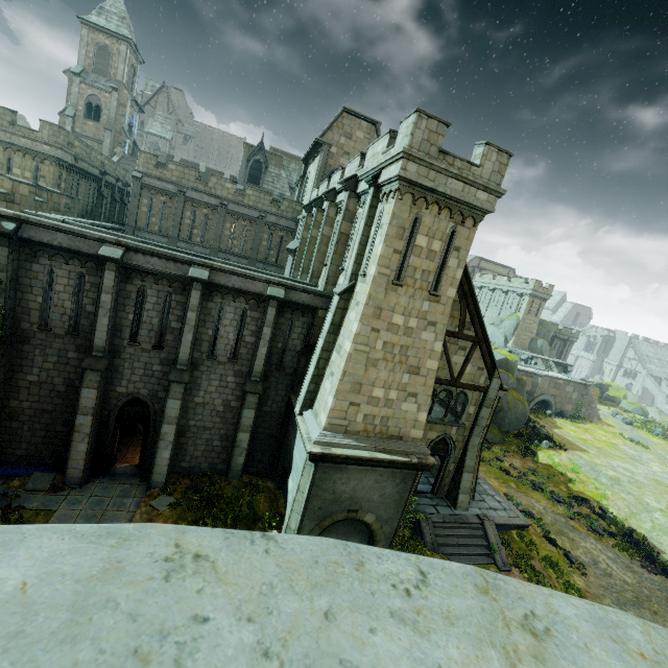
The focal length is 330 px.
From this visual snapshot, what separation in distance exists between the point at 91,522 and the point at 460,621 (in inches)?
635

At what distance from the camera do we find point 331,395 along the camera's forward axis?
12539 millimetres

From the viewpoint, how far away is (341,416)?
12.6m

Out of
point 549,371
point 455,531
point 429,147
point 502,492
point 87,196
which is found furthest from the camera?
point 549,371

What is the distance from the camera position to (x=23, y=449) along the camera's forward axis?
14.0 metres

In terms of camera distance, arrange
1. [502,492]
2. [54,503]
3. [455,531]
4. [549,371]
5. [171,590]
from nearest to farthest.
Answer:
[171,590], [54,503], [455,531], [502,492], [549,371]

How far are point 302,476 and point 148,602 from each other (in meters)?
12.2

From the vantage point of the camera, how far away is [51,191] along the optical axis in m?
21.9

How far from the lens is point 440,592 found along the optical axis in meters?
1.32

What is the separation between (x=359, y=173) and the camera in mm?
14633

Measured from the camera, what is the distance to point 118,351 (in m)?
14.3

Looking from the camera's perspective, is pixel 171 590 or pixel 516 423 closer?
pixel 171 590

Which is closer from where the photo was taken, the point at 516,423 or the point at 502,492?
the point at 502,492

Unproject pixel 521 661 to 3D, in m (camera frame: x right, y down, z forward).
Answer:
(0.64, 1.12, 1.14)

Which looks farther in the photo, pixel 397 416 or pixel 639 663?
pixel 397 416

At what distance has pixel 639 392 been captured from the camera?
72.8m

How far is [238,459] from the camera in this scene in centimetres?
1580

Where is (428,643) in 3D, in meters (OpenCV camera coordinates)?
(0.31, 1.03, 1.11)

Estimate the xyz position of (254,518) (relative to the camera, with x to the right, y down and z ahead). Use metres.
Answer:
(-3.38, 7.79, 14.12)

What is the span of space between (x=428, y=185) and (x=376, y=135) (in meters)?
19.1

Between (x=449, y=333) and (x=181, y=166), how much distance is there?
79.5 ft

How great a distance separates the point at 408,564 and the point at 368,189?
554 inches

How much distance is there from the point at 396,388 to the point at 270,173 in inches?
1648
